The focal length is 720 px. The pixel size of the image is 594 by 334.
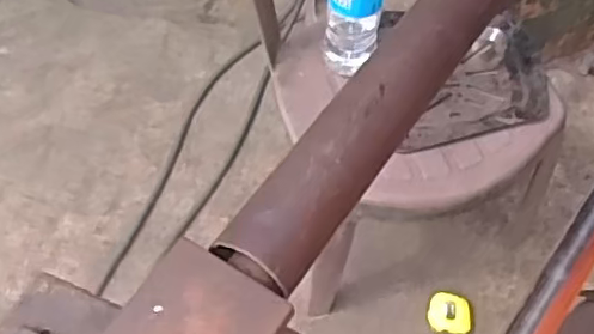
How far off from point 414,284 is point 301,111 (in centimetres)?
48.1

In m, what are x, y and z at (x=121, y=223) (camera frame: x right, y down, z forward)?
(-0.347, 0.110, 1.441)

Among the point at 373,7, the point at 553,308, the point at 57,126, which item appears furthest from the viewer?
the point at 57,126

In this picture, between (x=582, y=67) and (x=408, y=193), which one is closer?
(x=408, y=193)

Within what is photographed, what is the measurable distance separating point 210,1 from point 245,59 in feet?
0.79

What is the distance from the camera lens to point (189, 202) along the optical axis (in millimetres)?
1463

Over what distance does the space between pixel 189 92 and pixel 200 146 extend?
15.4 centimetres

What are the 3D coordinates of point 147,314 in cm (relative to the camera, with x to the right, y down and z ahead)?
(-6.9, 6.8, 34.0)

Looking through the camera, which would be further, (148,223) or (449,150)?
(148,223)

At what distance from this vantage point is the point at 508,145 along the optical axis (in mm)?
1008

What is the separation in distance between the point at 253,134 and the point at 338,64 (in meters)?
0.53

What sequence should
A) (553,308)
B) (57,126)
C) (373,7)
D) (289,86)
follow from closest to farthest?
(553,308)
(373,7)
(289,86)
(57,126)

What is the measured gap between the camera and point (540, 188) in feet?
4.62

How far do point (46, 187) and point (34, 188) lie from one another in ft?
0.07

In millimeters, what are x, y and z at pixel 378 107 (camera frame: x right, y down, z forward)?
(45, -34, 401)

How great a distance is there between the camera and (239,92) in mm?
1585

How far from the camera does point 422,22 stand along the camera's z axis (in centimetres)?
43.5

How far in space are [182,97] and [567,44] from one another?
2.847 ft

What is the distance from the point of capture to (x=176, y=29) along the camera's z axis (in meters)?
1.71

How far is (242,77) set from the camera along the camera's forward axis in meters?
1.61

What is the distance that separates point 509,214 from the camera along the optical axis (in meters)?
1.41

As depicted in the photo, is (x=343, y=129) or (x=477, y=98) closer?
(x=343, y=129)

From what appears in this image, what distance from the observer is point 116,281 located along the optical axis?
138.1cm
